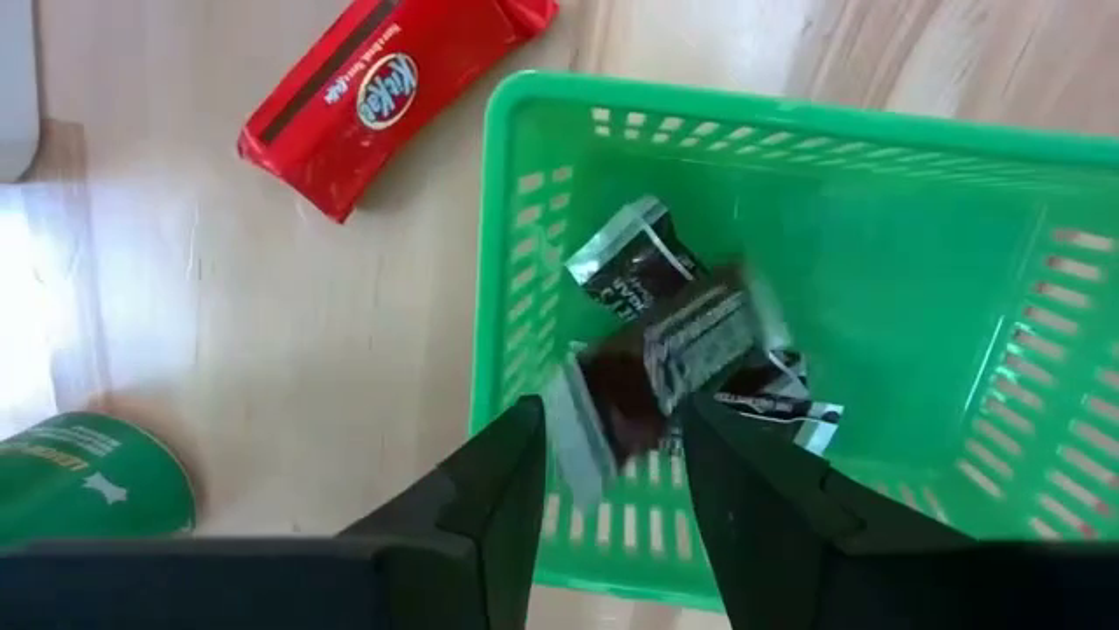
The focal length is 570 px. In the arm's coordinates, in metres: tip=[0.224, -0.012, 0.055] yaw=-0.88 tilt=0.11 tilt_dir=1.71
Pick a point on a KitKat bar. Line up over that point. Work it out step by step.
KitKat bar: at (403, 53)
Going straight down, the gripper lands at: (617, 360)
Offset right in the picture ~ -0.053 m
Offset up in the picture ~ 0.072 m
Picture right, in the arm's axes = (cos(yaw), sin(yaw)) = (cos(-0.88), sin(-0.88)) = (0.637, -0.771)
Picture up, in the arm's axes = (-sin(yaw), cos(yaw)) = (0.771, 0.637)
Move = offset right * picture right + offset up * picture up = -0.053 * (0.637, -0.771) + 0.072 * (0.771, 0.637) = (0.022, 0.087) m
Target = tip + move = (0.224, -0.012) + (0.022, 0.087) = (0.246, 0.075) m
Distance to move = sqrt(0.022**2 + 0.087**2) = 0.090 m
Lined up already (within 0.02 m)? 0.090 >= 0.02, so no
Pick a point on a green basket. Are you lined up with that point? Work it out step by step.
Green basket: at (927, 228)
Going straight down, the gripper lands at: (617, 360)
Offset right in the picture ~ 0.083 m
Offset up in the picture ~ 0.028 m
Picture right, in the arm's axes = (cos(yaw), sin(yaw)) = (cos(-0.88), sin(-0.88)) = (0.637, -0.771)
Picture up, in the arm's axes = (-sin(yaw), cos(yaw)) = (0.771, 0.637)
Move = offset right * picture right + offset up * picture up = 0.083 * (0.637, -0.771) + 0.028 * (0.771, 0.637) = (0.074, -0.046) m
Target = tip + move = (0.224, -0.012) + (0.074, -0.046) = (0.298, -0.058) m
Distance to move = sqrt(0.074**2 + (-0.046)**2) = 0.087 m
Lined up (within 0.02 m)? 0.087 >= 0.02, so no
